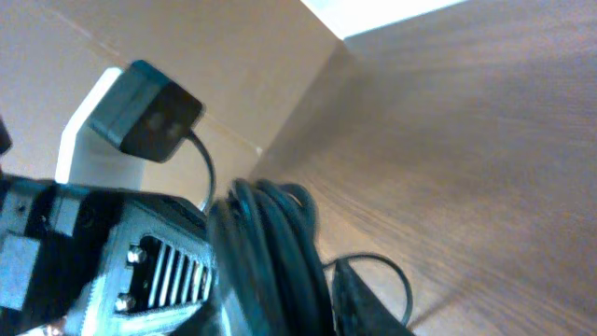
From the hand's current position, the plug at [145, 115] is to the left.
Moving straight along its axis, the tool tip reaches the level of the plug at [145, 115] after 7.3 cm.
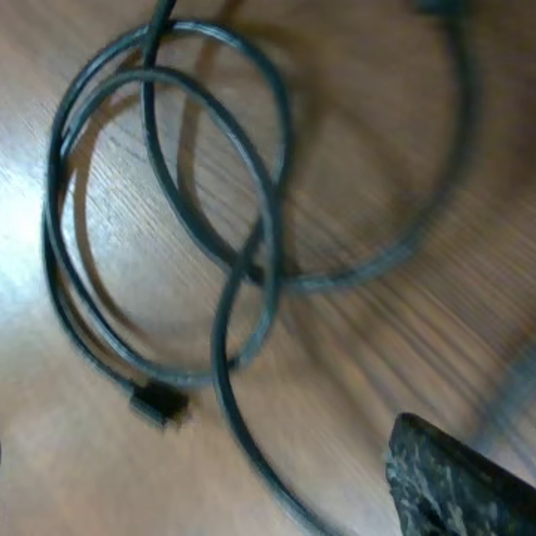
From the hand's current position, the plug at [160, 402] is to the left.
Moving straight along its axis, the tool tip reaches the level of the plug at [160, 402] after 9.5 cm.
